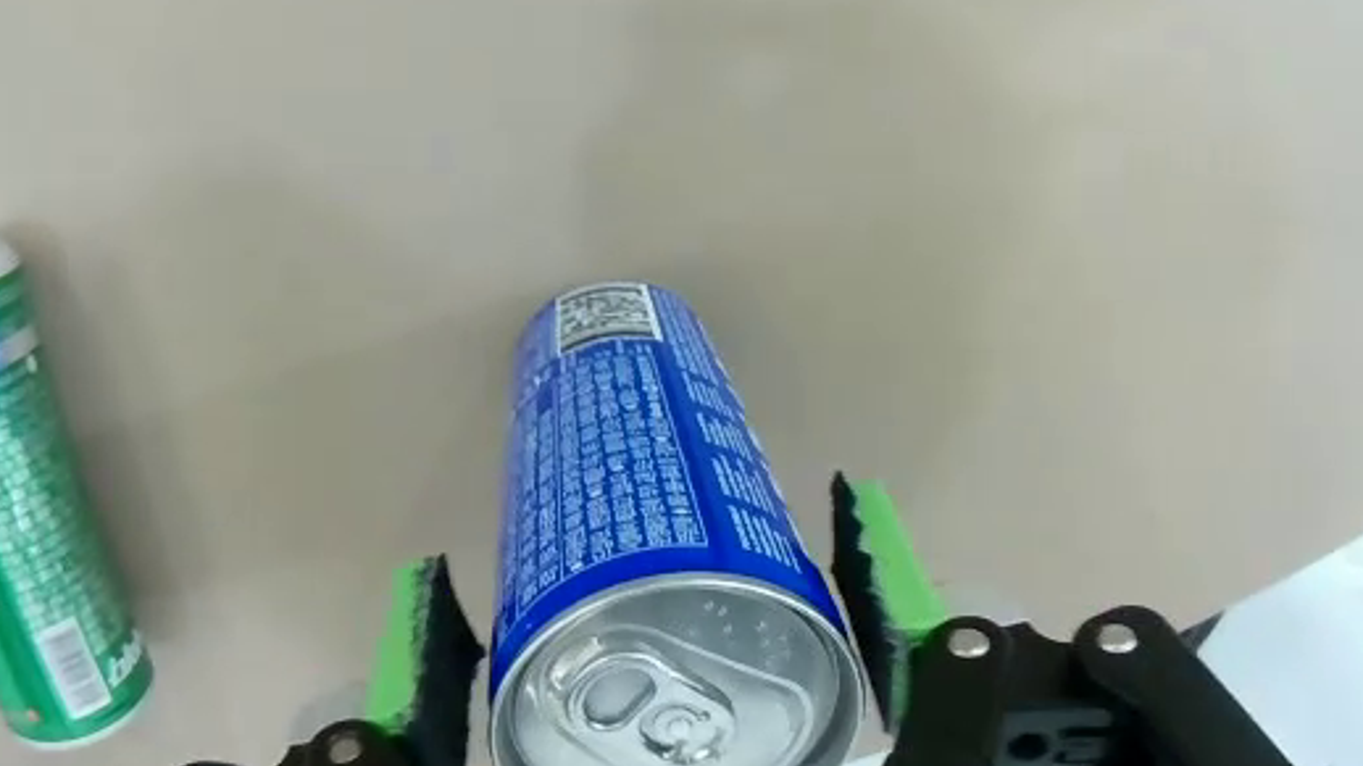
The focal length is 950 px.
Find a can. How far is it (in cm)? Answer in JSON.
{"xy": [672, 667], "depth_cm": 11.0}
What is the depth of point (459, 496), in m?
0.251
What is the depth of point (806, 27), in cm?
21.4
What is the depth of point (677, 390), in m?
0.164
